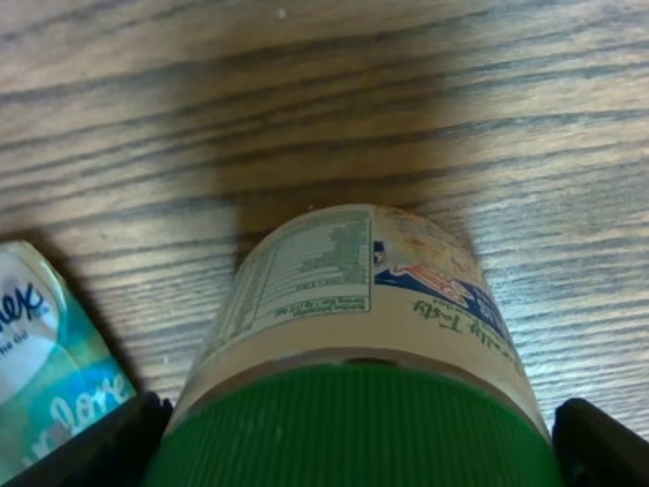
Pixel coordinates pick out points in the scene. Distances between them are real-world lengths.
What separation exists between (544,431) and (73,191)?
11.4 cm

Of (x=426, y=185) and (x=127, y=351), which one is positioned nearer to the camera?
(x=426, y=185)

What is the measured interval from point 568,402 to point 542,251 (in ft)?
0.16

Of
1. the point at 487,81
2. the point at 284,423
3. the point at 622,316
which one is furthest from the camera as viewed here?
the point at 622,316

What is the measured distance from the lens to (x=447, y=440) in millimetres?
63

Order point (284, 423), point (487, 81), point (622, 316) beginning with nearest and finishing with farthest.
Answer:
1. point (284, 423)
2. point (487, 81)
3. point (622, 316)

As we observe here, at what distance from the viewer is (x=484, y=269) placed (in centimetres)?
13.1

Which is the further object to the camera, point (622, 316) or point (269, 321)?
point (622, 316)

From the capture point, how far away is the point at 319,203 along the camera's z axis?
0.416 ft

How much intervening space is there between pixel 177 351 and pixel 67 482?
0.263ft

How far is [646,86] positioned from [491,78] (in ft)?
0.12

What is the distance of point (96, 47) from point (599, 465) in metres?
0.12

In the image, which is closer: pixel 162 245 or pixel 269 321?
pixel 269 321

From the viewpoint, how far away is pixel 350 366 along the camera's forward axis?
0.235 feet

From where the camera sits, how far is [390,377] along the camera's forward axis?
70 millimetres

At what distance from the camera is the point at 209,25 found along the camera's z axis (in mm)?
112

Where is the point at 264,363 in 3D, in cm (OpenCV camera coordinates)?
(-0.8, 1.7, 7.6)

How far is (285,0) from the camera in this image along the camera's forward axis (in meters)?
0.11

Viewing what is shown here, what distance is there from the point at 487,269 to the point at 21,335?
0.356 feet

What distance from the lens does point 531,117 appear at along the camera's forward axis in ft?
0.38

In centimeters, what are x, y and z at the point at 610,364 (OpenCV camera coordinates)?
(8.1, 3.5, 14.2)

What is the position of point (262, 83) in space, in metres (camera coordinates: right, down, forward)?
(-0.013, -0.035, 0.116)

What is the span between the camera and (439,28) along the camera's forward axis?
108 millimetres
